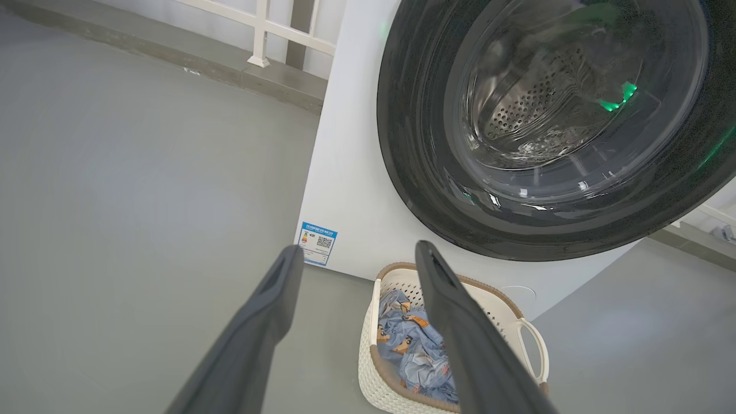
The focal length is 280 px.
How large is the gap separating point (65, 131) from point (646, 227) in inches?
45.02

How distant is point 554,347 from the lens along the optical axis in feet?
2.061

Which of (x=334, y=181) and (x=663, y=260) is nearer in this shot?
(x=334, y=181)

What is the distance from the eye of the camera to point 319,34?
97.3 cm

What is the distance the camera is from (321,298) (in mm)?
538

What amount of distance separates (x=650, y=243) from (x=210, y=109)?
189.6 centimetres

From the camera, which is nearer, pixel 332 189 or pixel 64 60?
pixel 332 189

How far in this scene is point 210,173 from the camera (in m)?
0.677

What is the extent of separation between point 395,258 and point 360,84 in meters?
0.314

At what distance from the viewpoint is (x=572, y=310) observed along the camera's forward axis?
74.4 cm

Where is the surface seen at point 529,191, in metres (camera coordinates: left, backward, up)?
(-0.255, -0.439, 0.017)

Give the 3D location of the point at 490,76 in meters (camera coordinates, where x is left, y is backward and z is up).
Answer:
(-0.162, -0.364, 0.163)

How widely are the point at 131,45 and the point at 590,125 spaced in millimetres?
1294

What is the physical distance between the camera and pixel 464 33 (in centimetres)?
30.0

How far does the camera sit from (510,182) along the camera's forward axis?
17.48 inches

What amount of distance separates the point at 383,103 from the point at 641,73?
1.081ft

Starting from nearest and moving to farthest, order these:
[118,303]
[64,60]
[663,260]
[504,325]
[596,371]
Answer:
[118,303] → [504,325] → [596,371] → [64,60] → [663,260]

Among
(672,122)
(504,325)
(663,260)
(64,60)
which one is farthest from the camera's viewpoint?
(663,260)

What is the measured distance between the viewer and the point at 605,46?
1.079ft

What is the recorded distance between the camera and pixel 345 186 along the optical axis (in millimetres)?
435

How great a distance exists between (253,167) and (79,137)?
0.393m

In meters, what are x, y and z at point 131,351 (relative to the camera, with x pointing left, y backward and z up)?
(0.328, -0.383, -0.209)
